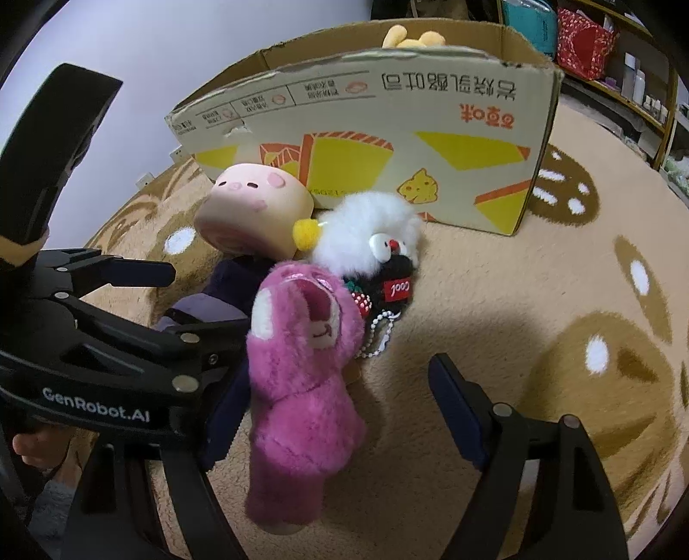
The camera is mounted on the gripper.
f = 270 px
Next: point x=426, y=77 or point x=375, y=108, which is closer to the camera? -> Point x=426, y=77.
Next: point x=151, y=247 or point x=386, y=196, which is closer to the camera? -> Point x=386, y=196.
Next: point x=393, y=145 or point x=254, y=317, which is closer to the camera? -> Point x=254, y=317.
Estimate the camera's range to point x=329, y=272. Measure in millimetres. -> 120 mm.
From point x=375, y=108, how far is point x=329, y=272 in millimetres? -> 81 mm.
